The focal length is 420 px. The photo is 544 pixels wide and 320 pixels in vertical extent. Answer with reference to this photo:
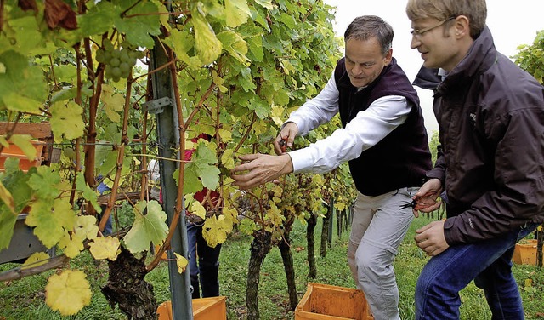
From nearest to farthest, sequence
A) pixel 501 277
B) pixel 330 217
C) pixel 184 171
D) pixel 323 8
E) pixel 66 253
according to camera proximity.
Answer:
1. pixel 66 253
2. pixel 184 171
3. pixel 501 277
4. pixel 323 8
5. pixel 330 217

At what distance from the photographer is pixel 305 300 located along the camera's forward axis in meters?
3.14

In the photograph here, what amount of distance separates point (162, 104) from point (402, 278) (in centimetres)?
459

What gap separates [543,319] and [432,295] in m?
3.01

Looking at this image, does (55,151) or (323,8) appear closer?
(55,151)

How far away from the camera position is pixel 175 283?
4.99ft

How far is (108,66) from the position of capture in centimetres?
106

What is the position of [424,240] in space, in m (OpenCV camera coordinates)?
(0.65, 0.34, 1.80)

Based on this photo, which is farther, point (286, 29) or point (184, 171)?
point (286, 29)

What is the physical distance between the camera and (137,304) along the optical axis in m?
1.52

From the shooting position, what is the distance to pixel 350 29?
86.4 inches

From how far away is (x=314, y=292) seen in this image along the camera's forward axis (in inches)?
133

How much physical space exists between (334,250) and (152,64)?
7804mm

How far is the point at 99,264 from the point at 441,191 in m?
5.05

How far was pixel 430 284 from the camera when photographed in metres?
1.73

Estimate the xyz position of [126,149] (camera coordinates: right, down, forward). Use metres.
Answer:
(-0.53, -0.04, 1.53)

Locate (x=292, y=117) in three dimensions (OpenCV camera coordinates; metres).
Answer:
(0.12, -0.24, 2.34)

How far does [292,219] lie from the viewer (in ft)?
14.8

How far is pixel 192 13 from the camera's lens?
0.97 meters

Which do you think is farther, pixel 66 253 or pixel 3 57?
pixel 66 253

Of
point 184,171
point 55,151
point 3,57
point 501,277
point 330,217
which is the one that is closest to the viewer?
point 3,57

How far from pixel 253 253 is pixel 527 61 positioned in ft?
16.2

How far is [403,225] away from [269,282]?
12.5ft
